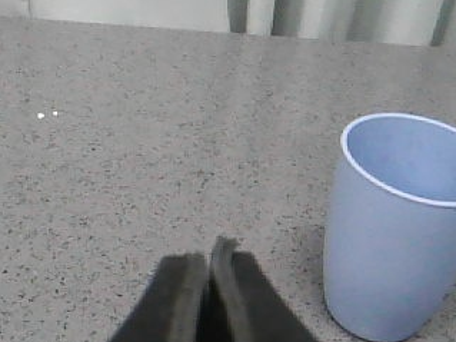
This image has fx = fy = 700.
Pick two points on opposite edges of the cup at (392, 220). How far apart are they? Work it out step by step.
Real size ~ 11.8 cm
Opposite edges: (342, 323), (442, 122)
Size in the image = sqrt((442 - 342)**2 + (323 - 122)**2) = 225 px
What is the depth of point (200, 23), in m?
0.70
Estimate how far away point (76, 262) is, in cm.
40.2
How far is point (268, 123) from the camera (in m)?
0.56
